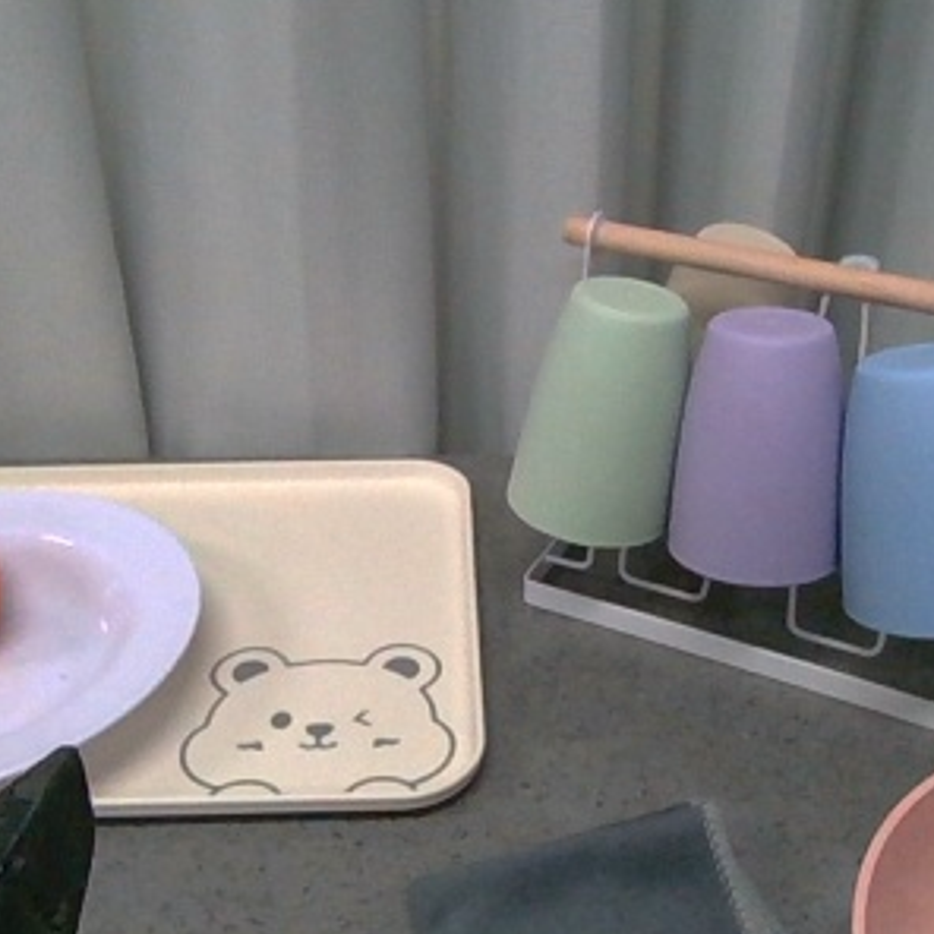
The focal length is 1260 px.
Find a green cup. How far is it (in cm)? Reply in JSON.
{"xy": [594, 459], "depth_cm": 56.9}
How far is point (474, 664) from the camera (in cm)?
58.3
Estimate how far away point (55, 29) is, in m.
0.630
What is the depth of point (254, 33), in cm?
62.9
